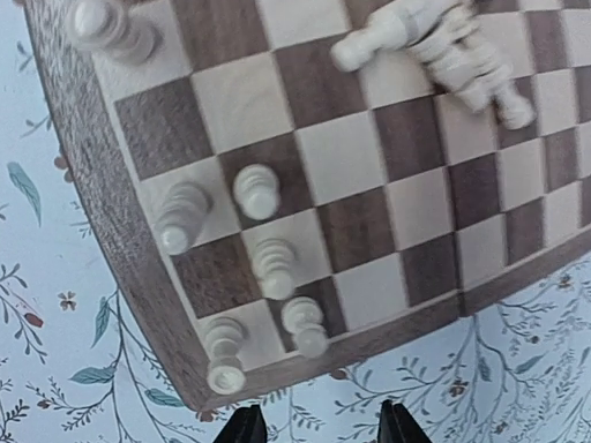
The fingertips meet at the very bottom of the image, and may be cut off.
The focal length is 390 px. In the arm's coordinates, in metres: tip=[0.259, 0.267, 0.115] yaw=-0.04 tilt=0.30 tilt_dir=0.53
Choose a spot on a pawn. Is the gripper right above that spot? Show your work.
Pawn: pixel (301, 313)
Going straight down, the gripper lands at: (274, 303)
Gap right in the image ≈ 0.010 m
Gap up in the image ≈ -0.003 m
Image right, in the arm's axes = (cos(yaw), sin(yaw)) = (cos(-0.04), sin(-0.04)) = (0.999, -0.040)
Image up, in the arm's axes = (-sin(yaw), cos(yaw)) = (0.040, 0.999)
Move = gap right × image right + gap up × image up = 0.010 × (0.999, -0.040) + (-0.003) × (0.040, 0.999) = (0.010, -0.003) m
New position = tip + move = (0.259, 0.267) + (0.010, -0.003) = (0.269, 0.264) m
Distance to move = √(0.010² + (-0.003)²) = 0.010 m
Lined up (within 0.02 m)? 0.010 < 0.02, so yes
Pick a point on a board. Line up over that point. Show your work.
Board: pixel (424, 211)
Going straight down, the gripper lands at: (274, 303)
Gap right in the image ≈ 0.066 m
Gap up in the image ≈ 0.034 m
Image right, in the arm's axes = (cos(yaw), sin(yaw)) = (cos(-0.04), sin(-0.04)) = (0.999, -0.040)
Image up, in the arm's axes = (-sin(yaw), cos(yaw)) = (0.040, 0.999)
Move = gap right × image right + gap up × image up = 0.066 × (0.999, -0.040) + 0.034 × (0.040, 0.999) = (0.067, 0.031) m
New position = tip + move = (0.259, 0.267) + (0.067, 0.031) = (0.326, 0.298) m
Distance to move = √(0.067² + 0.031²) = 0.074 m
Already lined up (within 0.02 m)? 0.074 ≥ 0.02, so no
